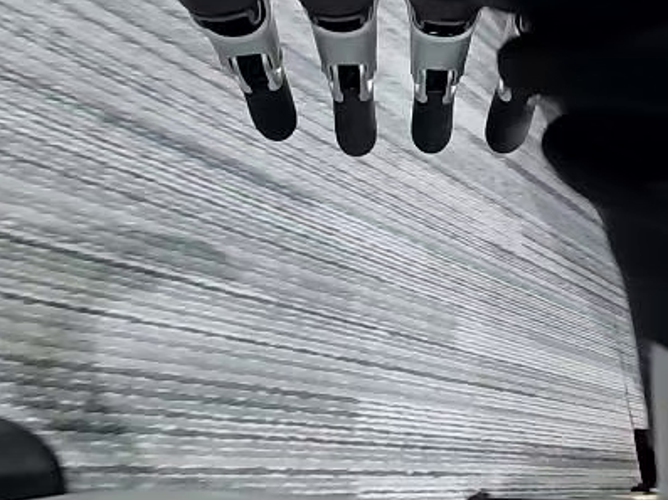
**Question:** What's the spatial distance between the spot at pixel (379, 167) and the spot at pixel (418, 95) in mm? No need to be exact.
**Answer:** They're about 410 millimeters apart.

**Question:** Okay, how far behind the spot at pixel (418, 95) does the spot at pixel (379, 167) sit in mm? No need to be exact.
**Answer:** by 408 millimeters

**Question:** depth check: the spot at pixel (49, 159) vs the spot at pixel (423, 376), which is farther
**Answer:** The spot at pixel (423, 376) is further.

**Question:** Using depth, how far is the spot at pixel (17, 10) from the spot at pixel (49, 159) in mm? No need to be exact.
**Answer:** Close to 103 millimeters.

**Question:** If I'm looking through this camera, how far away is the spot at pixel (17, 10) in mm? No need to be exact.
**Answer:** Roughly 370 millimeters from the viewpoint.

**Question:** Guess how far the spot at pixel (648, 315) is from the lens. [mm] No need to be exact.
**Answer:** It's about 65 millimeters away.

